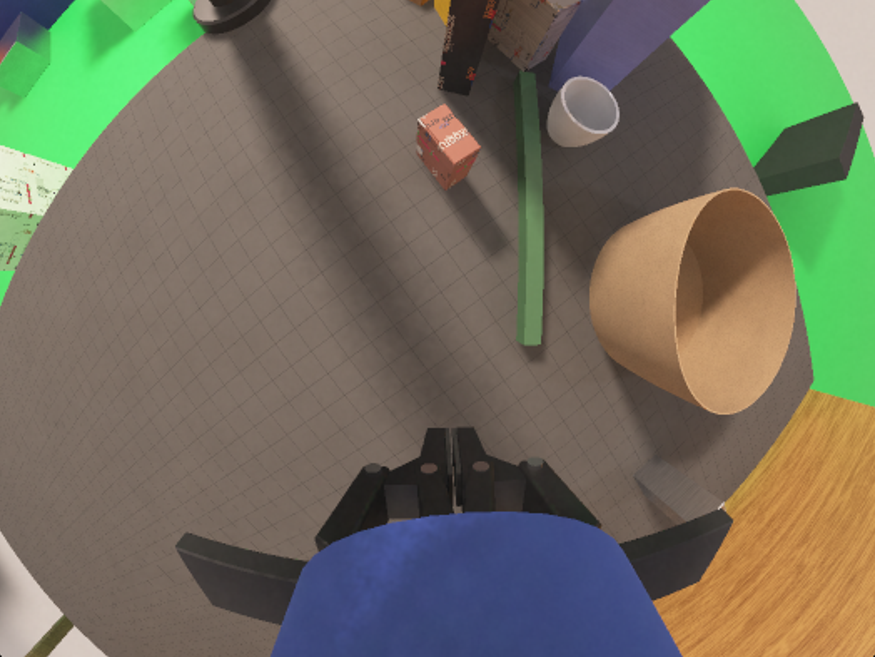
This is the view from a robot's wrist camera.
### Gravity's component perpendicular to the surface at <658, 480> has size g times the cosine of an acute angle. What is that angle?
90 degrees.

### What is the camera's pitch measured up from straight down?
9 degrees.

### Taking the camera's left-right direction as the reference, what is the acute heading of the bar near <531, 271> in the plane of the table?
89 degrees.

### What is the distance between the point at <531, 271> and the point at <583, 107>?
0.149 metres.

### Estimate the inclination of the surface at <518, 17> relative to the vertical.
0 degrees.

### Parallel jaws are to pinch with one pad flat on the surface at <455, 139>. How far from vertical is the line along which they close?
0 degrees.

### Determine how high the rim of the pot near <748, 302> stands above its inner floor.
0.109 metres.

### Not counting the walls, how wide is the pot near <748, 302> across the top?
0.147 metres.

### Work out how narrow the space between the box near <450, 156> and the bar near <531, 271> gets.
0.041 metres.

